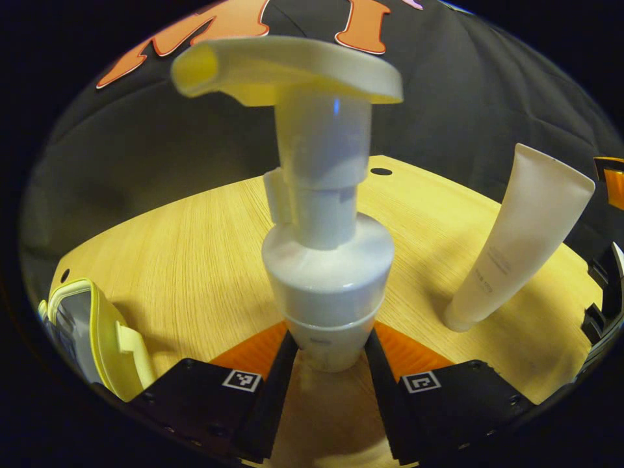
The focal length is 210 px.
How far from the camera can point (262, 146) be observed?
0.406 meters

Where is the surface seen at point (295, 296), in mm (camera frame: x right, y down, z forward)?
(-6, 25, 72)

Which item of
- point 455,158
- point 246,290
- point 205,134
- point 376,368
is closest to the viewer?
point 376,368

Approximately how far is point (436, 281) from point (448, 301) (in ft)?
0.101

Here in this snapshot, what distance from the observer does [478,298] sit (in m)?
0.112

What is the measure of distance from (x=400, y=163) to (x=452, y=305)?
50.0 cm

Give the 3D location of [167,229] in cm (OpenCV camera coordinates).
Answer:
(-27.5, -1.2, 32.5)

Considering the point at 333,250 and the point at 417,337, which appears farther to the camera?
the point at 417,337

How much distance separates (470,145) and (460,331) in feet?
1.769

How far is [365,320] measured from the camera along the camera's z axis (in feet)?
0.274

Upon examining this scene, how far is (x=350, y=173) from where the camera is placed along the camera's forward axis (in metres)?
0.060

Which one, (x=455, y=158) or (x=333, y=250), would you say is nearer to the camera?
(x=333, y=250)

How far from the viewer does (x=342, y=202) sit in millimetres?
66

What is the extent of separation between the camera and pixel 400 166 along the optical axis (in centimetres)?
50.3

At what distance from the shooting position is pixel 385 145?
555mm

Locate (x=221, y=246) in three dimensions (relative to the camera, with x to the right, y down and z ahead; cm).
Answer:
(-12.8, 1.9, 27.2)

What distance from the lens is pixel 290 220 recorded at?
0.086 meters

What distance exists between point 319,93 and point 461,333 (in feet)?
0.725

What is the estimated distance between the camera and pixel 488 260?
103 millimetres

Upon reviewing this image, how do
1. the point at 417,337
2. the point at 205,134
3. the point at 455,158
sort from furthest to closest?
the point at 455,158, the point at 205,134, the point at 417,337

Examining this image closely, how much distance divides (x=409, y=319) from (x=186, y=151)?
0.481 metres

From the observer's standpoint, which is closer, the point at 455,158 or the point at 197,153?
the point at 197,153

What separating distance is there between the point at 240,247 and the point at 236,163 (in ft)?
0.840
